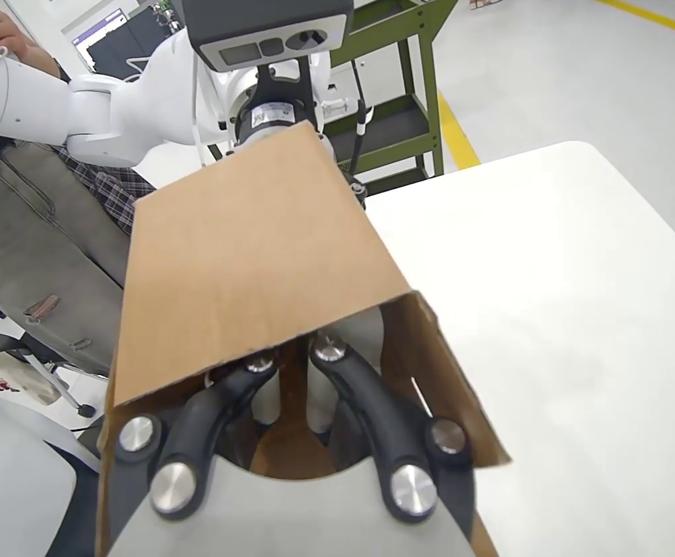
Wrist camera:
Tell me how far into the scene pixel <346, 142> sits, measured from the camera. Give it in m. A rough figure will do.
Estimated at 1.10 m.
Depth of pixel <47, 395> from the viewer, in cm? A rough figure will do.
The camera is 101 cm from pixel <47, 395>.
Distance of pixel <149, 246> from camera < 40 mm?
no
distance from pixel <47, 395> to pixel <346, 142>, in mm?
Just about 1406 mm.
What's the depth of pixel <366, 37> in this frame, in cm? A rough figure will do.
Pixel <366, 37> sits about 72 cm away.
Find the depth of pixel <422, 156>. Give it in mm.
The camera is 1200 mm from pixel <422, 156>.
